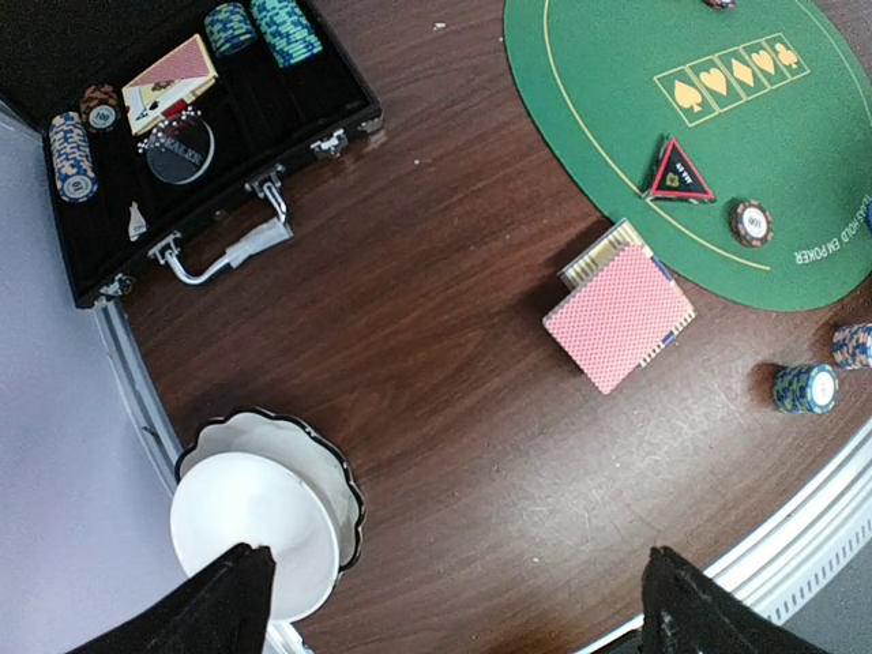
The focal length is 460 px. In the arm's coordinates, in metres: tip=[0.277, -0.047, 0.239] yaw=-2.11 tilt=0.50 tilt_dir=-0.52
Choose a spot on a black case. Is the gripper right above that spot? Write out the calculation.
Black case: at (277, 119)
Going straight down, the gripper lands at: (455, 440)
Offset right in the picture ≈ -0.143 m
Offset up in the picture ≈ 0.247 m
Picture right, in the arm's axes = (cos(yaw), sin(yaw)) = (cos(-2.11), sin(-2.11)) = (-0.513, -0.858)
Picture up, in the arm's axes = (-sin(yaw), cos(yaw)) = (0.858, -0.513)
Move = offset right × picture right + offset up × picture up = -0.143 × (-0.513, -0.858) + 0.247 × (0.858, -0.513) = (0.285, -0.004) m
Goal = tip + move = (0.277, -0.047) + (0.285, -0.004) = (0.562, -0.051) m
Distance to move = √(0.285² + (-0.004)²) = 0.285 m
Lined up (within 0.02 m)? 0.285 ≥ 0.02, so no
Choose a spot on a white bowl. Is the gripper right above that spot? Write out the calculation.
White bowl: at (235, 497)
Going straight down, the gripper lands at: (455, 440)
Offset right in the picture ≈ -0.137 m
Offset up in the picture ≈ -0.033 m
Picture right, in the arm's axes = (cos(yaw), sin(yaw)) = (cos(-2.11), sin(-2.11)) = (-0.513, -0.858)
Picture up, in the arm's axes = (-sin(yaw), cos(yaw)) = (0.858, -0.513)
Move = offset right × picture right + offset up × picture up = -0.137 × (-0.513, -0.858) + (-0.033) × (0.858, -0.513) = (0.042, 0.134) m
Goal = tip + move = (0.277, -0.047) + (0.042, 0.134) = (0.319, 0.087) m
Distance to move = √(0.042² + 0.134²) = 0.140 m
Lined up (within 0.02 m)? 0.140 ≥ 0.02, so no
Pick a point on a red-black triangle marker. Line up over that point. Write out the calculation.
Red-black triangle marker: at (679, 180)
Going straight down, the gripper lands at: (455, 440)
Offset right in the picture ≈ 0.179 m
Offset up in the picture ≈ 0.201 m
Picture right, in the arm's axes = (cos(yaw), sin(yaw)) = (cos(-2.11), sin(-2.11)) = (-0.513, -0.858)
Picture up, in the arm's axes = (-sin(yaw), cos(yaw)) = (0.858, -0.513)
Move = offset right × picture right + offset up × picture up = 0.179 × (-0.513, -0.858) + 0.201 × (0.858, -0.513) = (0.081, -0.257) m
Goal = tip + move = (0.277, -0.047) + (0.081, -0.257) = (0.358, -0.304) m
Distance to move = √(0.081² + (-0.257)²) = 0.269 m
Lined up before the move (within 0.02 m)? 0.269 ≥ 0.02, so no
